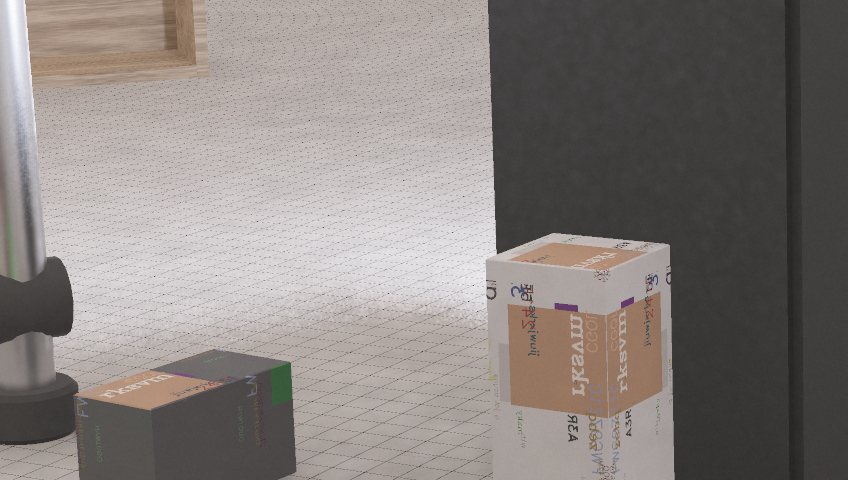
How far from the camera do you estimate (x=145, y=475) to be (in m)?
1.585

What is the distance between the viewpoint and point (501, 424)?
1397 millimetres

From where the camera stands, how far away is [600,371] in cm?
135.5

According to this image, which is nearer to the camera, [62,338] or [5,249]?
[5,249]

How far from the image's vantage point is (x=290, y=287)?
2.206 meters

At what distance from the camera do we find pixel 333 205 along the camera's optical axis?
2545mm

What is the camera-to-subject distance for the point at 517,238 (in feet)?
5.512

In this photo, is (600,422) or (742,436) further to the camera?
(742,436)

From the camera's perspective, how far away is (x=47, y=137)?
9.853ft

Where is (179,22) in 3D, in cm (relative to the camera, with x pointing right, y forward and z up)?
(-33.4, 354.1, 29.7)

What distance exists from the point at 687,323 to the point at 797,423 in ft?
0.357

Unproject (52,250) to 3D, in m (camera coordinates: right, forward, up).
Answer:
(-0.343, 2.390, -0.010)

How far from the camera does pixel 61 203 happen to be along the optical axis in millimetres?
2610

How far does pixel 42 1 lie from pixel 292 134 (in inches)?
27.86

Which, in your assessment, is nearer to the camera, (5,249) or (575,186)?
(575,186)

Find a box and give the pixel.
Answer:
[190,421]

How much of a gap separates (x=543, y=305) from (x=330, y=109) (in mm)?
1774

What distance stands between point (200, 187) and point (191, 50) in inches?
32.02
